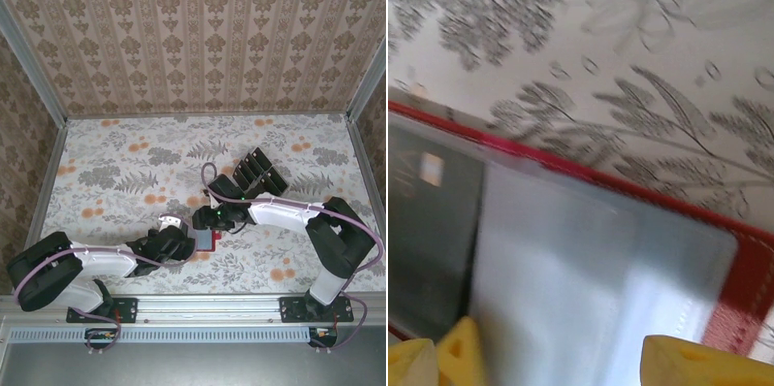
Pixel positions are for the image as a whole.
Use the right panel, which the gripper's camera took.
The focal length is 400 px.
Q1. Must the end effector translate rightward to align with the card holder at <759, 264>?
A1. Yes.

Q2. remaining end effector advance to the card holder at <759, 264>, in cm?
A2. 1.9cm along the approach axis.

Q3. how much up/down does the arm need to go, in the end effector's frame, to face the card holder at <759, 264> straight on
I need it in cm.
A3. A correction of 1.2cm up.

